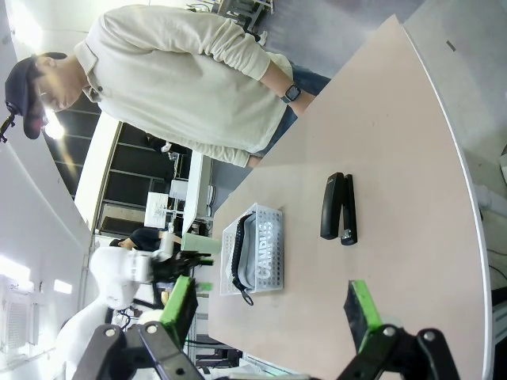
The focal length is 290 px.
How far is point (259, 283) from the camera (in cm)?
61.4
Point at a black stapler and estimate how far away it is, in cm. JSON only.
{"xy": [338, 195], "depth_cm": 44.9}
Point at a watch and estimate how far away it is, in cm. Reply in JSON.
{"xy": [293, 93], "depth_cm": 72.2}
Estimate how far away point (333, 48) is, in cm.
210.2
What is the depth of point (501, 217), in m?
0.80
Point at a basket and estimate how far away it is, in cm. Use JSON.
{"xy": [270, 226], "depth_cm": 67.7}
